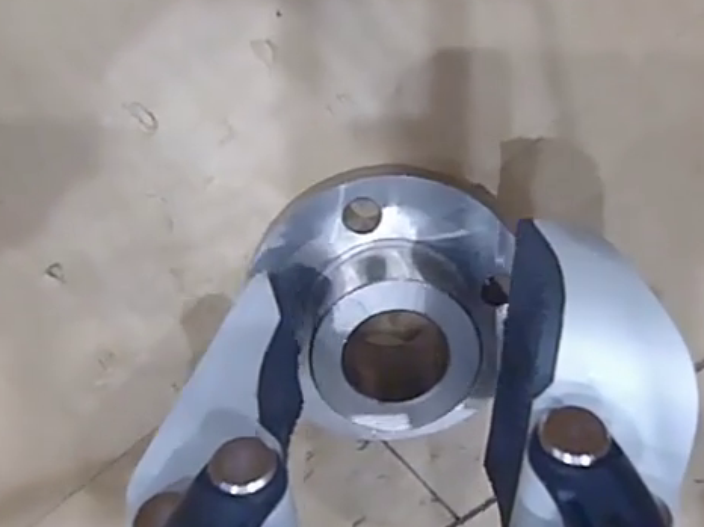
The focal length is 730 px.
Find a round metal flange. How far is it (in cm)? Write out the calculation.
Location: (392, 268)
Edges: (353, 174), (446, 428)
Size in pixels = sqrt((446 - 353)^2 + (428 - 174)^2) = 270 px
Actual size: about 4.9 cm
Depth = focal length * actual size / size in pixels = 730 * 4.9 / 270 = 13.2 cm
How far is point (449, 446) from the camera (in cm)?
16.4
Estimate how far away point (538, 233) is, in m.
0.112
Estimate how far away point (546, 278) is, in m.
0.105
